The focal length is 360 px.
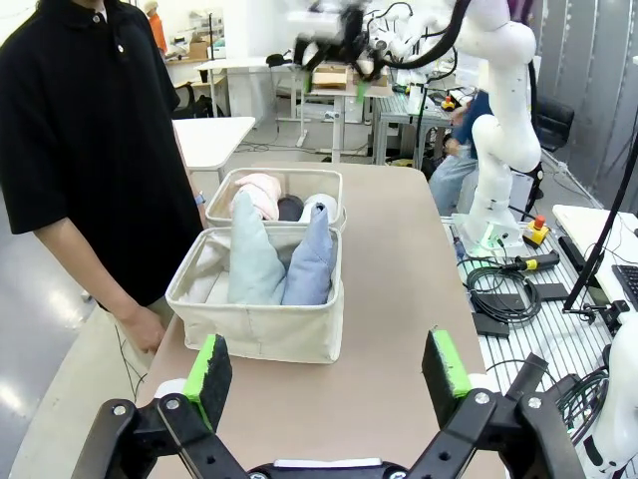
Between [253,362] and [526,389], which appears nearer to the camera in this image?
[253,362]

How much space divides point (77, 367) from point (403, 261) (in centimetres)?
168.2

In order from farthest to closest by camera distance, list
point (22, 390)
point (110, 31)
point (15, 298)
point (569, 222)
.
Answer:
point (15, 298)
point (22, 390)
point (569, 222)
point (110, 31)

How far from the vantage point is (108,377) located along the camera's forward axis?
146.9cm

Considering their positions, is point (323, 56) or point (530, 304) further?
point (530, 304)

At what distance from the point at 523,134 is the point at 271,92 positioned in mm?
3810

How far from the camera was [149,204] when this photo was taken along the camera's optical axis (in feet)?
2.20

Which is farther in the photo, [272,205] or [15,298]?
[15,298]

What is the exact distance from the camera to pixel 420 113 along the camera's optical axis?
2093mm

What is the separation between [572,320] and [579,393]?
284mm

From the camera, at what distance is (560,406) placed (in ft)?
1.93

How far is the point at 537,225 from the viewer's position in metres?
1.07

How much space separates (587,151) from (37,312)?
503.3 centimetres

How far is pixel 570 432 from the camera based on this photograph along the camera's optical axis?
1.650 feet

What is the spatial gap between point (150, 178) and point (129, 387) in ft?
4.09

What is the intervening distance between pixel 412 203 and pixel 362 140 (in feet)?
8.98

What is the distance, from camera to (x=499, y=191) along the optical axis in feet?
3.21

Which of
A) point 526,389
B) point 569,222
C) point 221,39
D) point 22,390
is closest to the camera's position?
point 526,389

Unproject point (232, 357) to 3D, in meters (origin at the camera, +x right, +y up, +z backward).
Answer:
(-0.149, -0.199, -0.601)

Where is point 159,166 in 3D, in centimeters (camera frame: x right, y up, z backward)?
(-31.7, 15.5, -66.5)

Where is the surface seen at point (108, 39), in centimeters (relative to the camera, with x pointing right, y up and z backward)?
(-37.0, 36.1, -48.9)

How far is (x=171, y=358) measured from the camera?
1.939 ft

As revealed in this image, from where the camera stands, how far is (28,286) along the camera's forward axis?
6.345 ft
